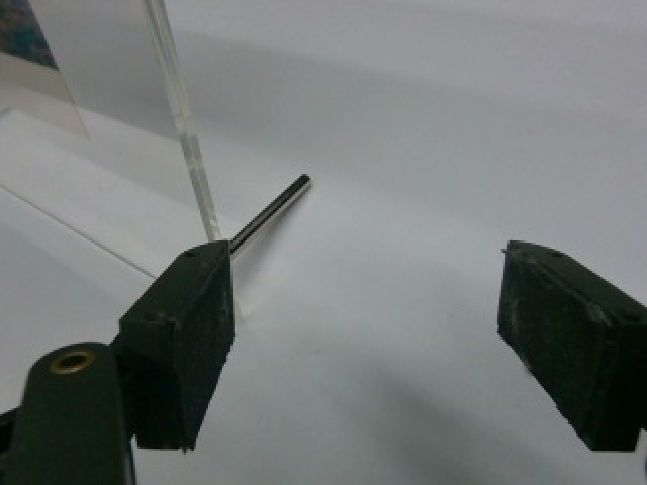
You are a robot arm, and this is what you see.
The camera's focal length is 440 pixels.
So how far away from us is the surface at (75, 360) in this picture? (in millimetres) 66 mm.
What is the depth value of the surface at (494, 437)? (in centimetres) 12.1 cm.
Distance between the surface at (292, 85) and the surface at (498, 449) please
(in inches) 7.7 in.
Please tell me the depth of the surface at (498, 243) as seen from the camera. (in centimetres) 15.8 cm.
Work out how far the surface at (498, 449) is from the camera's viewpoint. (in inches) 4.7 in.
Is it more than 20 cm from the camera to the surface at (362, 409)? No.
